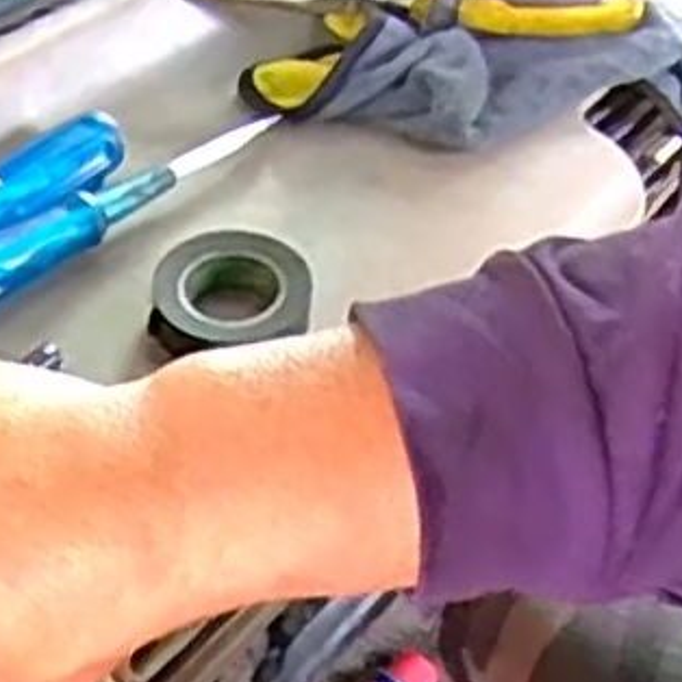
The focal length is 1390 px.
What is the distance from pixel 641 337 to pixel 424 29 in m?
0.291

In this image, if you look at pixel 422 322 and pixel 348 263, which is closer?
pixel 422 322

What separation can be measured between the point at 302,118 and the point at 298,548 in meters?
0.283

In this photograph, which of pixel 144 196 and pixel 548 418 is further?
pixel 144 196

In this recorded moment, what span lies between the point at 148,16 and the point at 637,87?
213mm

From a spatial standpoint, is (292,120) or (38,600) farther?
(292,120)

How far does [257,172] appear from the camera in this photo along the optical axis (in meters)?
0.549

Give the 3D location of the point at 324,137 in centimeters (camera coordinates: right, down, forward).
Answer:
(-0.7, -8.3, 56.7)

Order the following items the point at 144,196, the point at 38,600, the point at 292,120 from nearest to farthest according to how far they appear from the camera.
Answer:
the point at 38,600, the point at 144,196, the point at 292,120

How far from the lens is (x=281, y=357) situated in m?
0.338

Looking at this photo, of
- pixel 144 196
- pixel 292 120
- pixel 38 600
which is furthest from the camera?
pixel 292 120

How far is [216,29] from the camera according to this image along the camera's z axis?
23.04 inches

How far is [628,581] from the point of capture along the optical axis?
1.122ft

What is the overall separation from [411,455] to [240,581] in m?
0.051

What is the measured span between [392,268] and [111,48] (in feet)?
0.507

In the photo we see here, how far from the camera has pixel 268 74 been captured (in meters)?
0.574

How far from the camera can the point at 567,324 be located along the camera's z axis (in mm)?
325

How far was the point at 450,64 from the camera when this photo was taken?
569 millimetres

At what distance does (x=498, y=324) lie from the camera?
0.328 meters

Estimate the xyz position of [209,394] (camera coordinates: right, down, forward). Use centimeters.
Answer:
(-3.1, 1.3, 33.1)

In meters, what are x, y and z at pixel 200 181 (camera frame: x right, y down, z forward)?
(-0.055, -0.062, 0.538)

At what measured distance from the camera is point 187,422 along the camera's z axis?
32.6 cm
